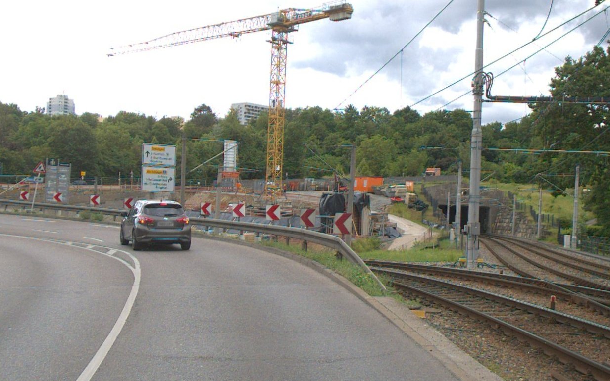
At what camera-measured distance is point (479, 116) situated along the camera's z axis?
1302 inches

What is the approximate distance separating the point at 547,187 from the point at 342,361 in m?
73.0

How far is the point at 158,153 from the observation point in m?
40.4

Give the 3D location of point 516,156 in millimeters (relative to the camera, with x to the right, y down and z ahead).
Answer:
(8719, -1325, 32898)

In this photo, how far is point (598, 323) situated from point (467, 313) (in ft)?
7.50

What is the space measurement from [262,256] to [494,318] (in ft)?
36.3

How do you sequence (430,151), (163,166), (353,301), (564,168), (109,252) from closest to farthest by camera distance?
(353,301) < (109,252) < (430,151) < (163,166) < (564,168)

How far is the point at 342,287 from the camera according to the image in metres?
15.9

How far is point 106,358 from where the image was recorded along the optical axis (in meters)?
8.38

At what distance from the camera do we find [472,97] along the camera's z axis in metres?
33.1

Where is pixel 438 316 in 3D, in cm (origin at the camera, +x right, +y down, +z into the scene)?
(232, 209, 1384)

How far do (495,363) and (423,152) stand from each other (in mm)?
24083

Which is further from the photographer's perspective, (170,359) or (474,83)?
(474,83)

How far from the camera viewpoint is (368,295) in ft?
46.2

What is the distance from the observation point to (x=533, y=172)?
79.7 meters

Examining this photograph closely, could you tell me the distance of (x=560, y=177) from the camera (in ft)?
250

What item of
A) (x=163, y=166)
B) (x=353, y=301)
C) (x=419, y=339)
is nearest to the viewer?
(x=419, y=339)

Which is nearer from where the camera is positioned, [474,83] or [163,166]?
[474,83]

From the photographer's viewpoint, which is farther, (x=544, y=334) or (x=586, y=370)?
(x=544, y=334)

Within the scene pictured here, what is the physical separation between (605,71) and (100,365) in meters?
76.2

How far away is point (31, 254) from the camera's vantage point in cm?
2472

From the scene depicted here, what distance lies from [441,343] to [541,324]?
16.0ft

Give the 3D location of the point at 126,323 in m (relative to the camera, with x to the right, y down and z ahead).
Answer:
(-2.46, 1.75, 11.01)
